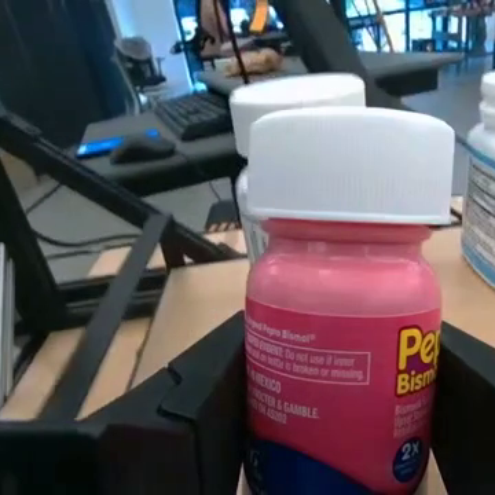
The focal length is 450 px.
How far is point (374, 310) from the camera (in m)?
0.070
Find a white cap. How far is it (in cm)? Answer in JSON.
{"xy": [349, 164], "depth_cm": 7.0}
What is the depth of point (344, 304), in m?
0.069
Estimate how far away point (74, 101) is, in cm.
423.8
